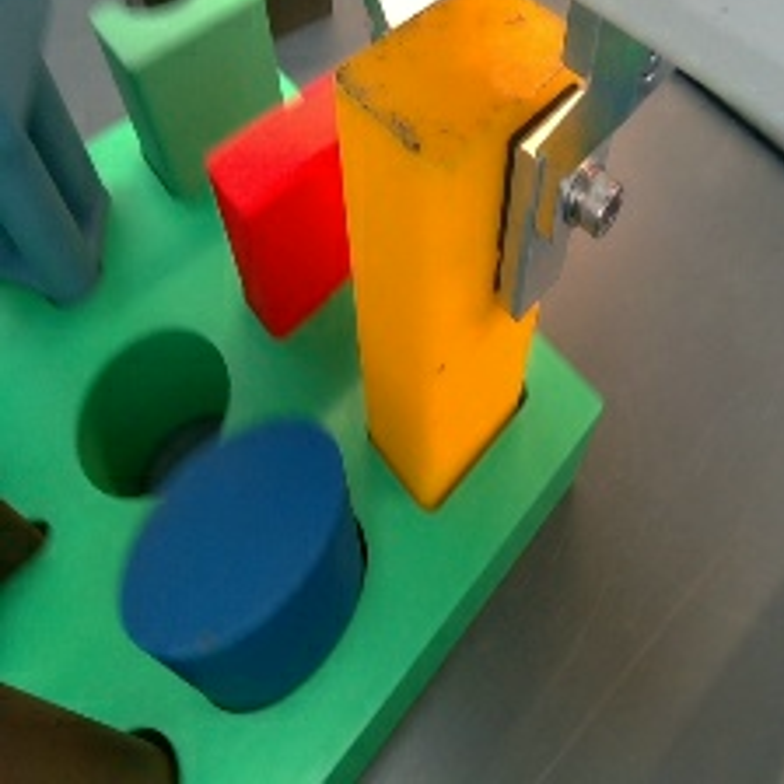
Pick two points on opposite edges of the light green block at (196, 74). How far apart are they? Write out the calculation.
Actual size ≈ 6.0 cm
Endpoints: (122, 104), (272, 45)
Size in the image = √((272 − 122)² + (104 − 45)²) = 161 px
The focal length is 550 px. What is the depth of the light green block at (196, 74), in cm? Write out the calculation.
Distance from the camera = focal length × actual size ÷ size in the image = 550 × 6.0 ÷ 161 = 20.5 cm
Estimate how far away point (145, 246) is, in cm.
22.0
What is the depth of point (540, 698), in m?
0.196
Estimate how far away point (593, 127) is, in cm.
10.9
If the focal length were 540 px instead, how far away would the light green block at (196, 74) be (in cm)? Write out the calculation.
Distance from the camera = focal length × actual size ÷ size in the image = 540 × 6.0 ÷ 161 = 20.1 cm
